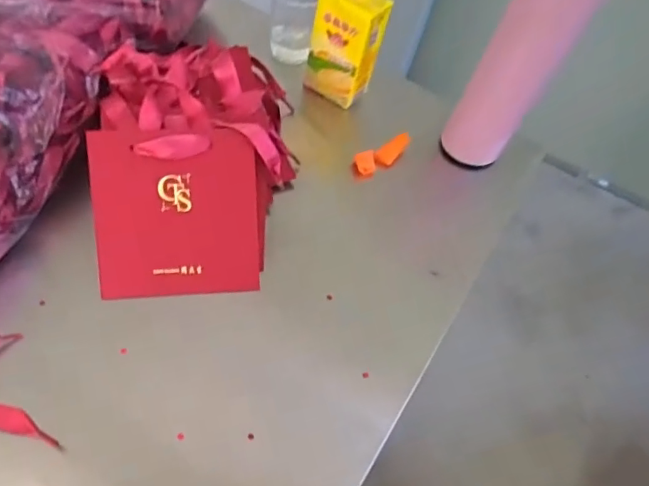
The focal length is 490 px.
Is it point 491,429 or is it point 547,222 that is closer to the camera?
point 491,429

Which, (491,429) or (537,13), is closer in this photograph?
(537,13)

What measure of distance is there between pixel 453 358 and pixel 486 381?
0.101 metres

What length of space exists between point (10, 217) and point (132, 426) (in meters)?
0.586

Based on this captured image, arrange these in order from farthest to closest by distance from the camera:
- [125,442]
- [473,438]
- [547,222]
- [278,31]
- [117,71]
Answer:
[547,222] > [473,438] > [125,442] > [278,31] > [117,71]

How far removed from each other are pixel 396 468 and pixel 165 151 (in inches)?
36.36

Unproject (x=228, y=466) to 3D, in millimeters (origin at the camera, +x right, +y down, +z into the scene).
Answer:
(-184, 428, 871)

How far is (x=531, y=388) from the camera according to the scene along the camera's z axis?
4.241 feet

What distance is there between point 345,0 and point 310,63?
83 millimetres

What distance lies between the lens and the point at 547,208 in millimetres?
1663

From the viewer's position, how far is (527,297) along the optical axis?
1.454 meters

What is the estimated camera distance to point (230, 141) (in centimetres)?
43.1

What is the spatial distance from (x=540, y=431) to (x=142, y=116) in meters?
1.209

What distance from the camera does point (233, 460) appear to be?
88.1cm

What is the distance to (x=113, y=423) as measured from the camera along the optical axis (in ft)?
2.616

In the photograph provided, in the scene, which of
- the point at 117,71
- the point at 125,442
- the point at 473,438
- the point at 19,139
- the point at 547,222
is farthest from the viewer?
the point at 547,222

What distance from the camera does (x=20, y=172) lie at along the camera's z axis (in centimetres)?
39.8

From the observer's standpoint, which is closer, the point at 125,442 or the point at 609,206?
the point at 125,442

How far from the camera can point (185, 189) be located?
0.420 meters

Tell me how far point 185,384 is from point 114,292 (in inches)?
22.60

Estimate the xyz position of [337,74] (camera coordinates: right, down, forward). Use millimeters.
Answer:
(8, -181, 578)

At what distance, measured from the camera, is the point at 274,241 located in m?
0.952

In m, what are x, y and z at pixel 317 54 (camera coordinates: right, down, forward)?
(-0.015, -0.203, 0.577)
